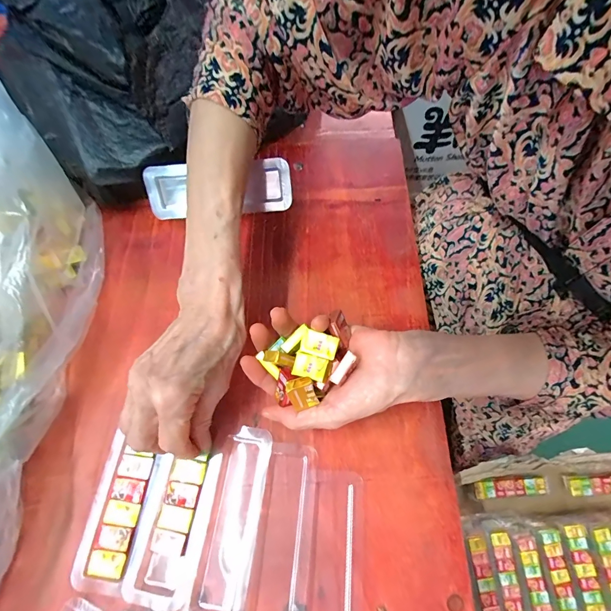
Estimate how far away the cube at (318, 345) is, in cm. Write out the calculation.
Opposite edges: (301, 339), (337, 350)
Actual span ≈ 2.7 cm
Span in the image = sqrt((337 - 301)^2 + (350 - 339)^2) = 38 px
Focal length ≈ 330 px
Depth = focal length * actual span / span in the image = 330 * 2.7 / 38 = 23.4 cm
